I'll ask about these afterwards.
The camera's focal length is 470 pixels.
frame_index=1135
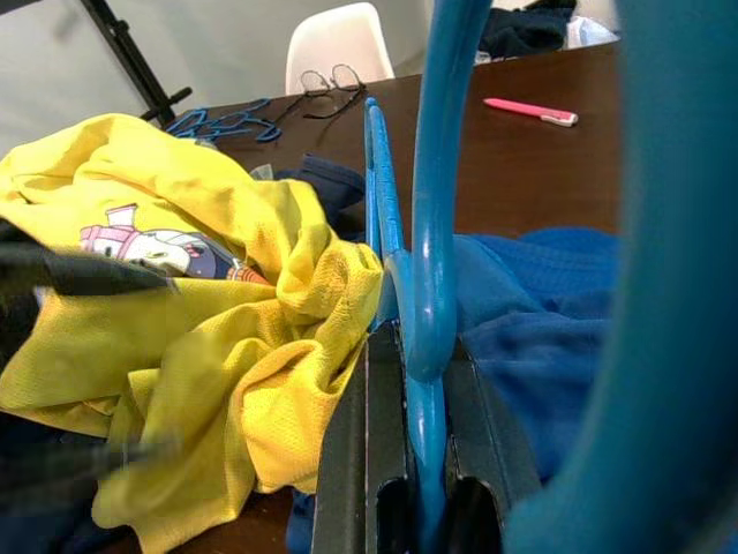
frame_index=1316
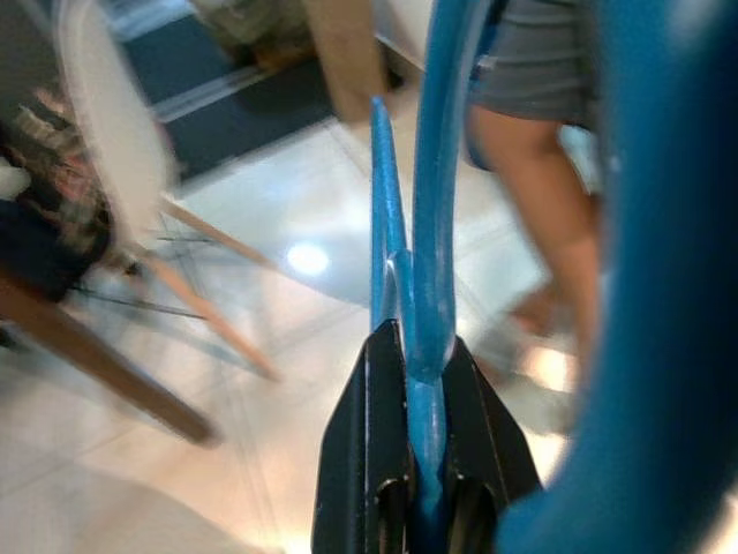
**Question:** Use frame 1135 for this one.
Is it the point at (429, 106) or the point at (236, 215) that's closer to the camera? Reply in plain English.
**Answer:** That's the point at (429, 106).

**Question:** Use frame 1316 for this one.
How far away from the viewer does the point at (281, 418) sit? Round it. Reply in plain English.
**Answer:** Its depth is about 36 inches.

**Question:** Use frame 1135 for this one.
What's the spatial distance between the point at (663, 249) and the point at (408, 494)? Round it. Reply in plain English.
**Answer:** My estimate is 2 inches.

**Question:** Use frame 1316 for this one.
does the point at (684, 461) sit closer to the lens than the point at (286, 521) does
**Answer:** Yes.

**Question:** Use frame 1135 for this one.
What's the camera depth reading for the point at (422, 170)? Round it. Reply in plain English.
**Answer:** Depth: 3 inches.

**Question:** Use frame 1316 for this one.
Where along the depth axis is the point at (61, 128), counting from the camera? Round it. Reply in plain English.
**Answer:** Looks like 28 inches.

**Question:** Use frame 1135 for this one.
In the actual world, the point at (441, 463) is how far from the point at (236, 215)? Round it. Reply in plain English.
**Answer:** That's roughly 9 inches.

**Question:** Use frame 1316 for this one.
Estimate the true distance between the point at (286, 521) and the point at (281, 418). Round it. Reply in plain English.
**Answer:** Roughly 7 inches in a straight line.

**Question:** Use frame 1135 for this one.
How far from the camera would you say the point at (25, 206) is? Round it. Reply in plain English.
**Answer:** Roughly 10 inches.

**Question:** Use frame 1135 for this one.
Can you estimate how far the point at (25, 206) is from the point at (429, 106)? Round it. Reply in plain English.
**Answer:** I get 11 inches.

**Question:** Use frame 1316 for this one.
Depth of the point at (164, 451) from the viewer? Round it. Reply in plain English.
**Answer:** Around 37 inches.

